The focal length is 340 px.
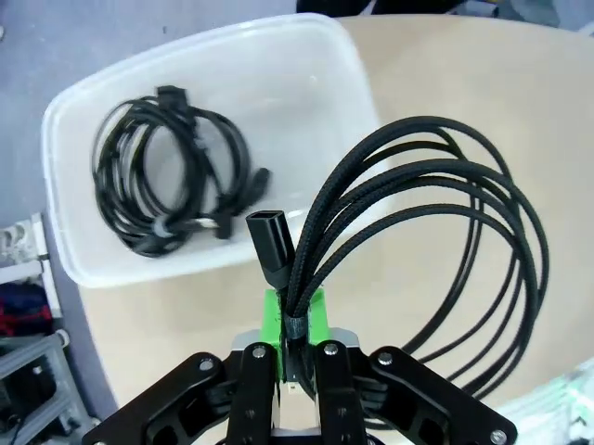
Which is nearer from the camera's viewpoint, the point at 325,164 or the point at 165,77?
the point at 165,77

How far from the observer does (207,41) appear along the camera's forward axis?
28.2 centimetres

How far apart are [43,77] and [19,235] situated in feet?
2.777

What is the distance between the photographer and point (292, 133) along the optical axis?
386mm

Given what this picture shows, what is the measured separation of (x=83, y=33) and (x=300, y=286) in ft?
6.255

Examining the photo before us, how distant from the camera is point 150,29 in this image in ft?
4.218

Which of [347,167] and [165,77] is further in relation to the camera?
[165,77]

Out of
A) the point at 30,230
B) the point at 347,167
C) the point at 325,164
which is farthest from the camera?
the point at 30,230

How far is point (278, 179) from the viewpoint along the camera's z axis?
1.276 feet

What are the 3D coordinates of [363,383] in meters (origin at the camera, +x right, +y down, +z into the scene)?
(0.022, 0.052, 0.102)

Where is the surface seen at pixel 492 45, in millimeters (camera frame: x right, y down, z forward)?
(290, -271, 387)

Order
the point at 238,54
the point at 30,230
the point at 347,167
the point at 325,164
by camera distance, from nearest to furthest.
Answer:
1. the point at 347,167
2. the point at 238,54
3. the point at 325,164
4. the point at 30,230

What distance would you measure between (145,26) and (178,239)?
4.893ft

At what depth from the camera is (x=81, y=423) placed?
1158mm

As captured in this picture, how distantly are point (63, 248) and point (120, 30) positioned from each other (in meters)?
1.549

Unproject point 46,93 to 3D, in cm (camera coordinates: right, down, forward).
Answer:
(-129.3, -70.1, 129.5)

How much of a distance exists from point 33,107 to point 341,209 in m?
1.924

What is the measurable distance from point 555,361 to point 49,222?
1839mm

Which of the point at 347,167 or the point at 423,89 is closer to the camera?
the point at 347,167

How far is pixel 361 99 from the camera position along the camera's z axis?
280 mm

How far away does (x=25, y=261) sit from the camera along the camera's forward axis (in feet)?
3.946

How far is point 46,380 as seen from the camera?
109.1cm

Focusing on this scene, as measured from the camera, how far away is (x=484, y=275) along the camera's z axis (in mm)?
403
